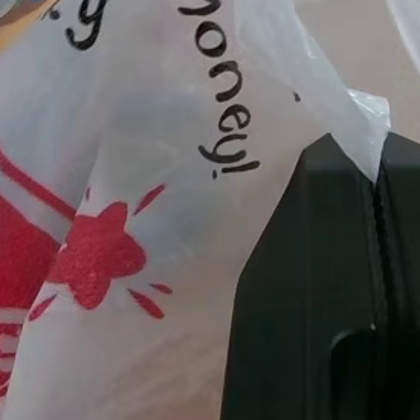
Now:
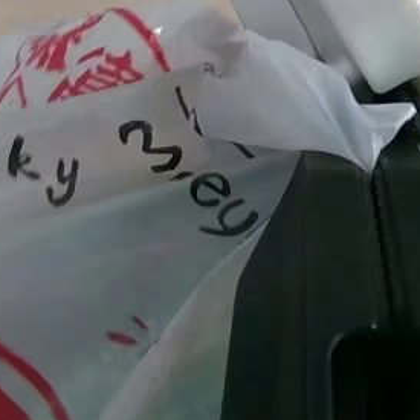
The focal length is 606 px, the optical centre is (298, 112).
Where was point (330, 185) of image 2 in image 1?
on the gripper
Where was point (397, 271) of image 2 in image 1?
on the gripper
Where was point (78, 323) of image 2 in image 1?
hidden
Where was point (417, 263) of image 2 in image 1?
on the gripper
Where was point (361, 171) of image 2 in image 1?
on the gripper
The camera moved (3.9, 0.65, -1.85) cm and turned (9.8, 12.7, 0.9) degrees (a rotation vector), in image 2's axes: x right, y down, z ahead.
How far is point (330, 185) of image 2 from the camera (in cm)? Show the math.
Same point in image 1: it moves with the camera, so can't triangulate
Depth by eye ~ 7.4 cm
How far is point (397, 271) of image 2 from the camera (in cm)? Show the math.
Same point in image 1: it moves with the camera, so can't triangulate
Depth by eye ~ 6.4 cm
